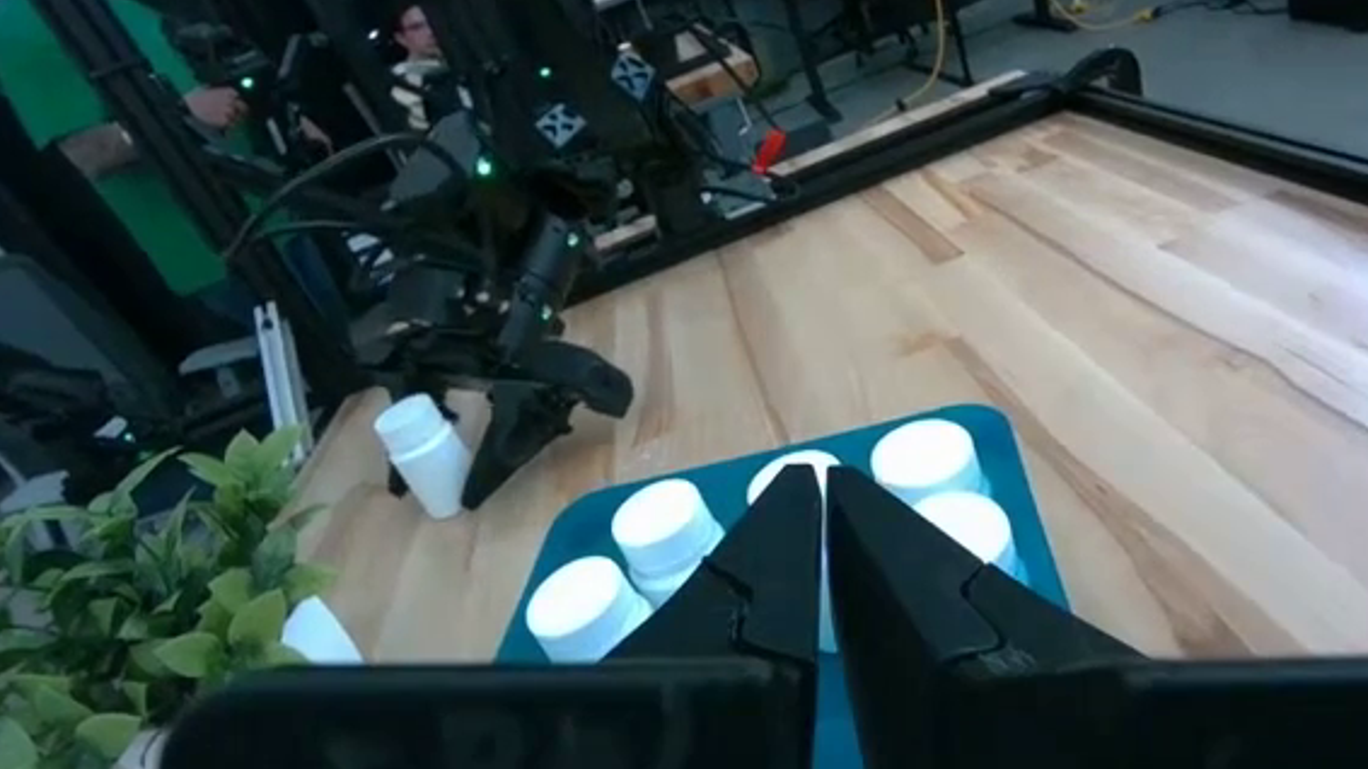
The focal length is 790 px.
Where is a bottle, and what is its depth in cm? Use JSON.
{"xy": [431, 458], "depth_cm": 46.8}
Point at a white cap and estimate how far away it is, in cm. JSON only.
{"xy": [586, 610], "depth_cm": 26.2}
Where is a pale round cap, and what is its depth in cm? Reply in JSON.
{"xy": [665, 530], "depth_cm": 28.4}
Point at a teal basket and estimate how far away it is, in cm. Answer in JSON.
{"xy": [581, 538], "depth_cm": 32.1}
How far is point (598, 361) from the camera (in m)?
0.484
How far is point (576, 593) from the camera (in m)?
0.270
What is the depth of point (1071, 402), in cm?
37.9
